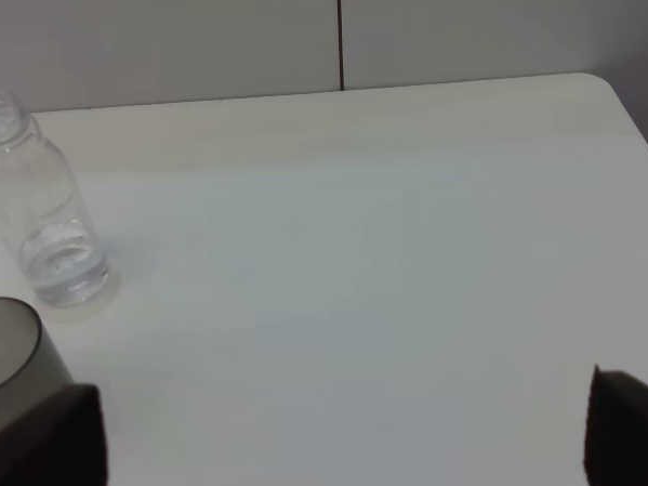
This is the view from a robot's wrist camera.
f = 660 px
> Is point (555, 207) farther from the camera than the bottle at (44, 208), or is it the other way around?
Point (555, 207) is the more distant one.
